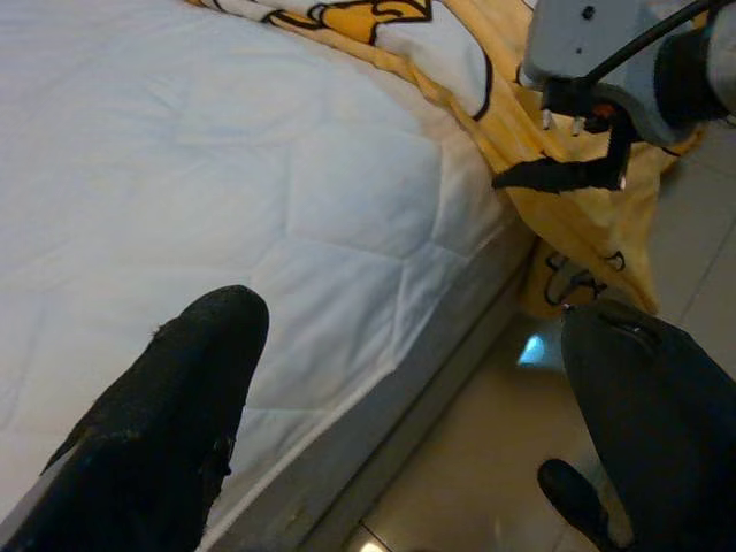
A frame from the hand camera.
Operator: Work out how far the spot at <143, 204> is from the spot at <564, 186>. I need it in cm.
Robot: 29.5 cm.
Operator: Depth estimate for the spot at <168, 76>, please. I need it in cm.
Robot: 41.5 cm.
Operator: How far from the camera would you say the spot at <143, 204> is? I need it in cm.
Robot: 33.8 cm.
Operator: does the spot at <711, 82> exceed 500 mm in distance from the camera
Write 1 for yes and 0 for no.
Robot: 0
